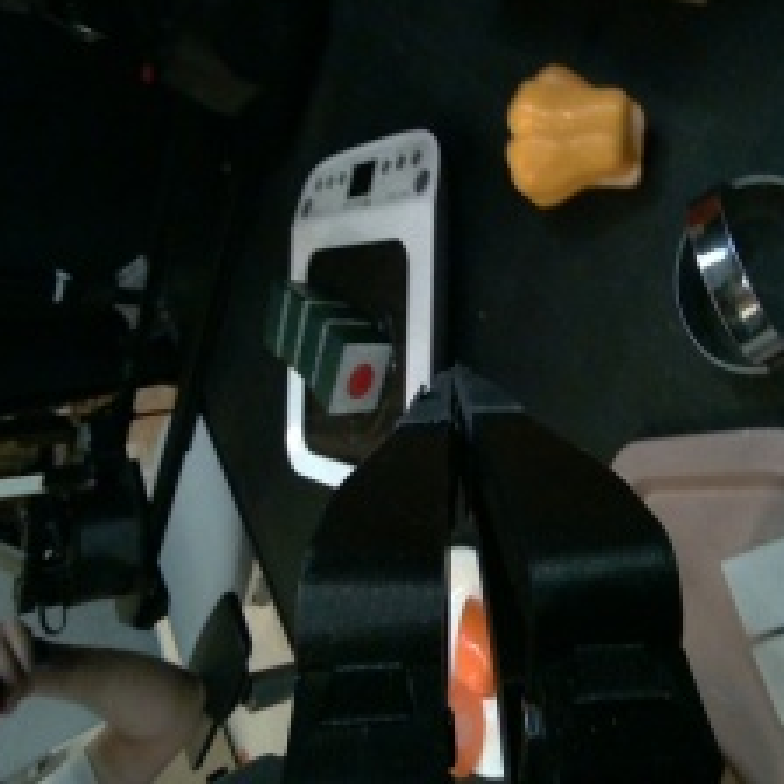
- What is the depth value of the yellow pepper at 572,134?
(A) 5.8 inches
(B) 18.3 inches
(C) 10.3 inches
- (C) 10.3 inches
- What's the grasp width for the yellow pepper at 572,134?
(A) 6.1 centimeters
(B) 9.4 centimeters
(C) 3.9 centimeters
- (A) 6.1 centimeters
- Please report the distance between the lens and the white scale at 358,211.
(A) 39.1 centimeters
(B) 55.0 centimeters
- (A) 39.1 centimeters
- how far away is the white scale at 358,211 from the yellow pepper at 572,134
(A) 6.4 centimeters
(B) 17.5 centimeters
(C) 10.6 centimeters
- (B) 17.5 centimeters
